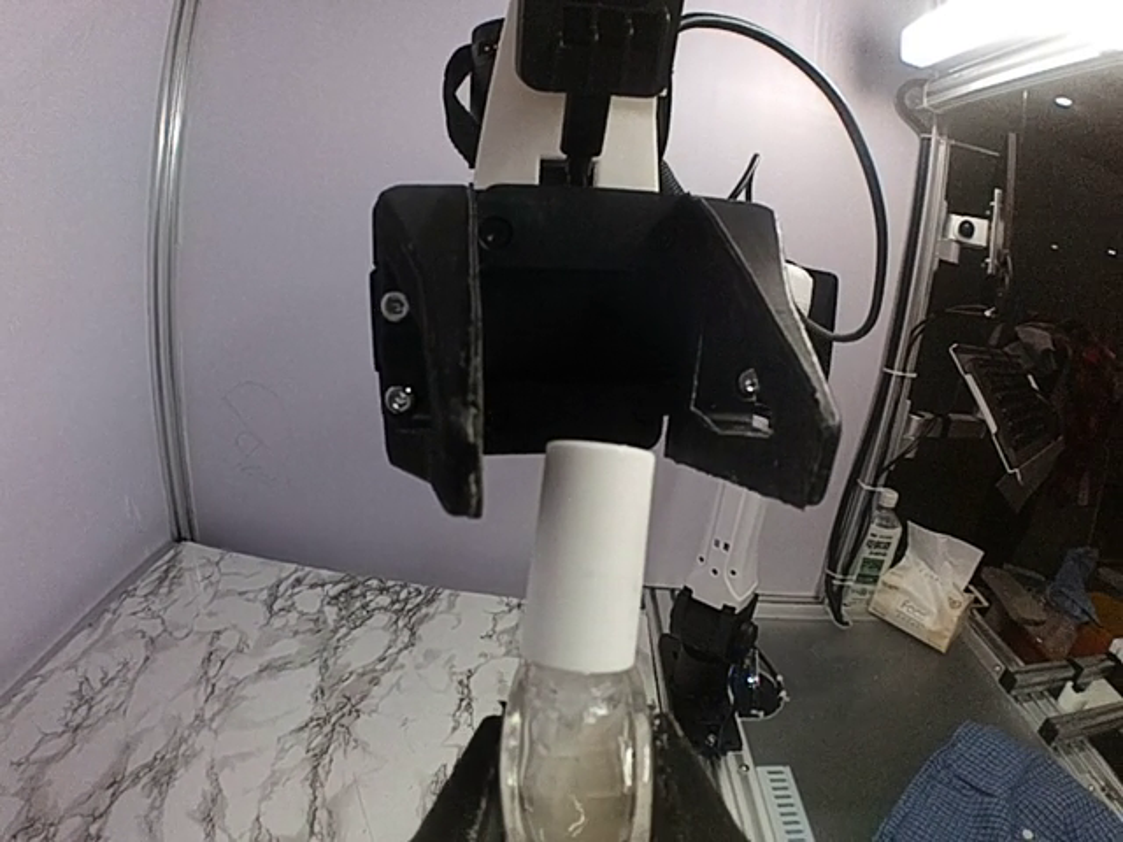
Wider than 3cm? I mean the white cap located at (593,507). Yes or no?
no
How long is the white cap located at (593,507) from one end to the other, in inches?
About 1.2in, I think.
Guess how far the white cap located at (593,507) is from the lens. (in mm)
About 76mm from the camera.
